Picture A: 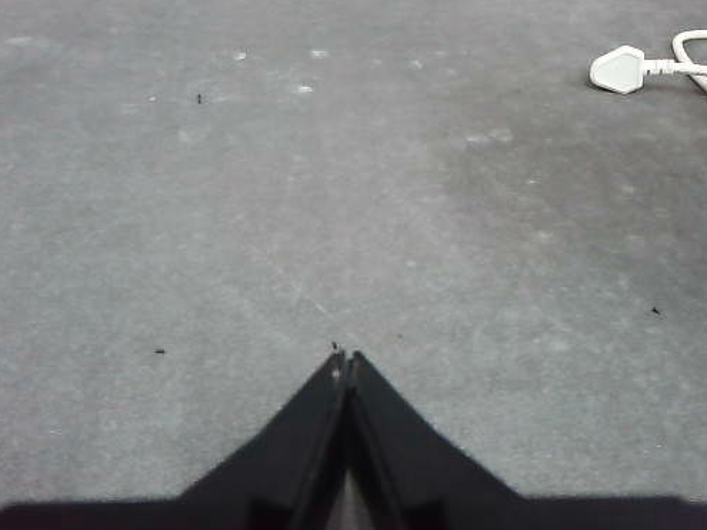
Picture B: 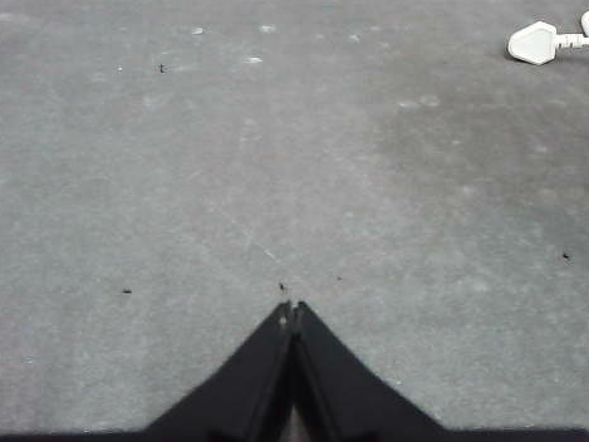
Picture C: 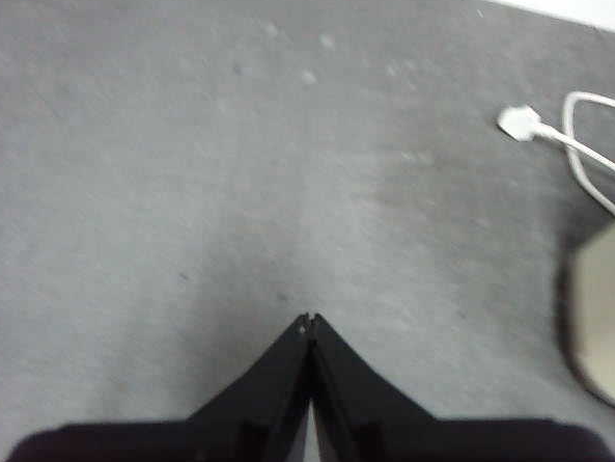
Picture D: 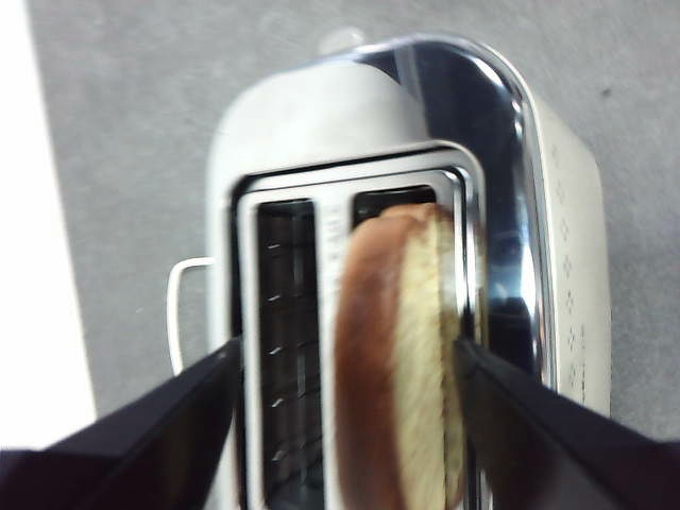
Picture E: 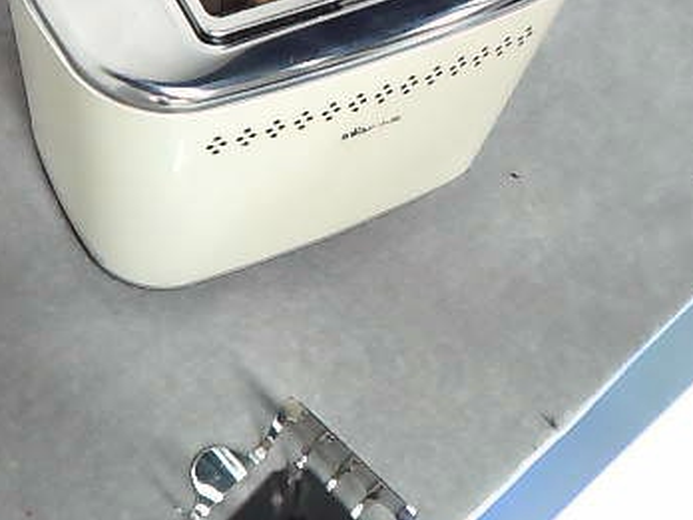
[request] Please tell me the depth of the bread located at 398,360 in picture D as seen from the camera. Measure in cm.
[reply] roughly 15.1 cm
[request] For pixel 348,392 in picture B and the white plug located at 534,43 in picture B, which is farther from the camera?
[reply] the white plug located at 534,43 in picture B
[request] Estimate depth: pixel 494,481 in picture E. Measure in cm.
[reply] roughly 47.8 cm
